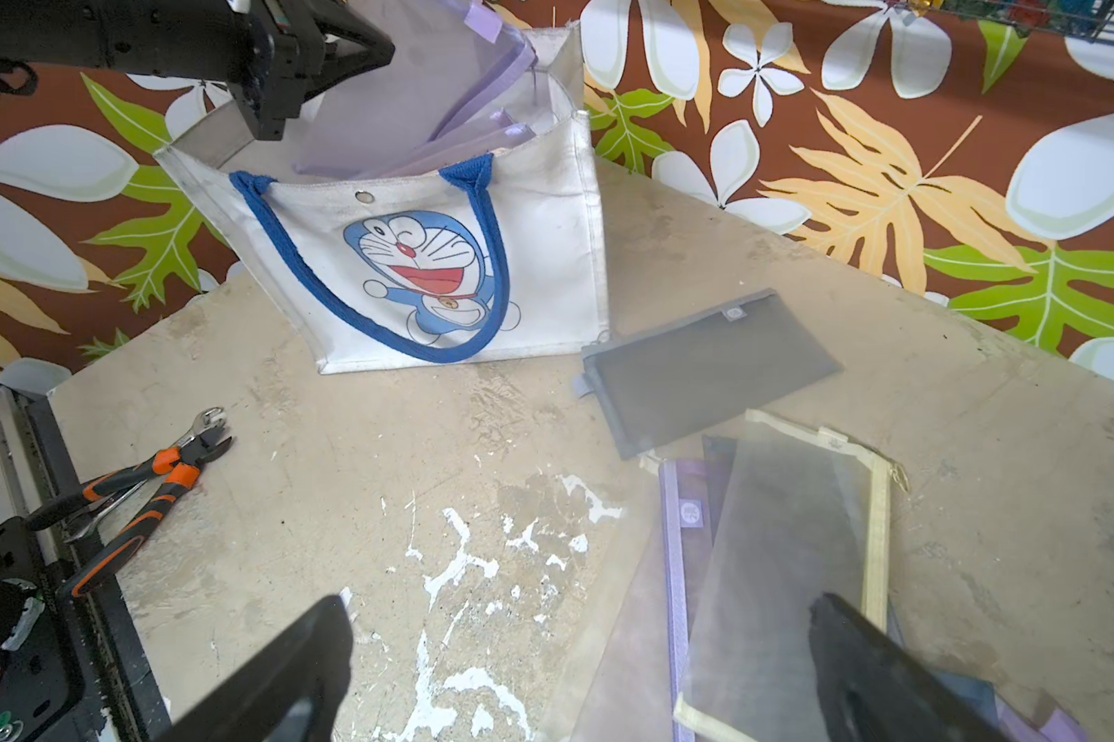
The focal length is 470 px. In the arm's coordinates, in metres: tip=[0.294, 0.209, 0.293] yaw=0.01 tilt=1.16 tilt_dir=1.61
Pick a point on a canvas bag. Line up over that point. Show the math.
Canvas bag: pixel (548, 232)
Going straight down, the gripper lands at: (610, 728)
Gap right in the image ≈ -0.037 m
Gap up in the image ≈ 0.297 m
Image right, in the arm's axes = (cos(yaw), sin(yaw)) = (cos(0.01), sin(0.01)) = (1.000, 0.010)
Image up, in the arm's axes = (-sin(yaw), cos(yaw)) = (-0.010, 1.000)
Move = gap right · image right + gap up · image up = -0.037 · (1.000, 0.010) + 0.297 · (-0.010, 1.000) = (-0.040, 0.297) m
New position = tip + move = (0.294, 0.209) + (-0.040, 0.297) = (0.254, 0.506) m
Distance to move = √((-0.040)² + 0.297²) = 0.300 m
Already lined up (within 0.02 m)? 0.300 ≥ 0.02, so no
